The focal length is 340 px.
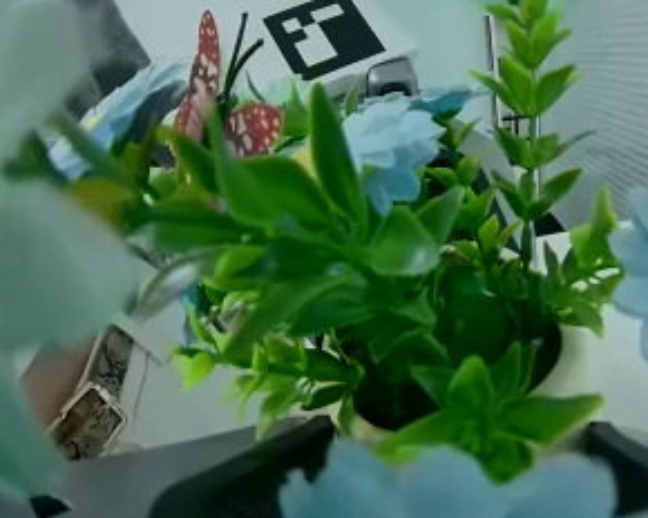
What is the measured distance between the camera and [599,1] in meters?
0.512

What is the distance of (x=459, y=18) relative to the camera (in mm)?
1687

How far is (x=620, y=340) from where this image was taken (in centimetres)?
25.7

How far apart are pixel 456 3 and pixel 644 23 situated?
5.369 feet

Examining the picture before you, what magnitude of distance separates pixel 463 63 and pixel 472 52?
90mm

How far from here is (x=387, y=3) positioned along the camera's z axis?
5.795 feet

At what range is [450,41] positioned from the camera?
1771 mm

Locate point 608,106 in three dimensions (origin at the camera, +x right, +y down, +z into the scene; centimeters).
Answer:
(67.2, -40.8, 59.4)

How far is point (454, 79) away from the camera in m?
1.883

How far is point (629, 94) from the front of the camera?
503 mm

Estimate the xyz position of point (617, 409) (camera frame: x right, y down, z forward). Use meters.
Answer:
(0.242, 0.138, 0.201)

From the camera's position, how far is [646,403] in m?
0.190

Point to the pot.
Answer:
(582, 349)

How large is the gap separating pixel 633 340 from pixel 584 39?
0.879m
